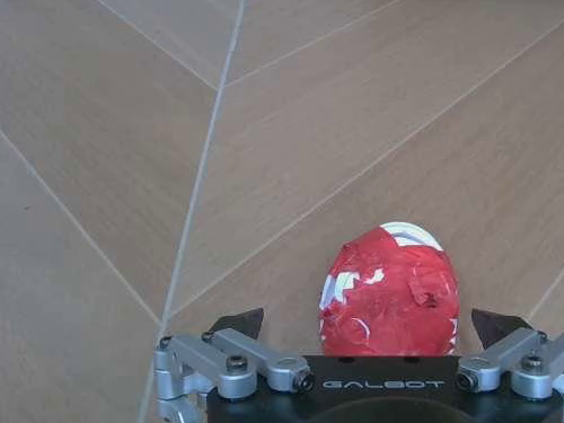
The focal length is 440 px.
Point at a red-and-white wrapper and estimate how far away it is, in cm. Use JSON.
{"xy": [390, 297], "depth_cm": 21.0}
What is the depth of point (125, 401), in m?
0.214
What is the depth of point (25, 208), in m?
0.279
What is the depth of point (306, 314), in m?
0.246
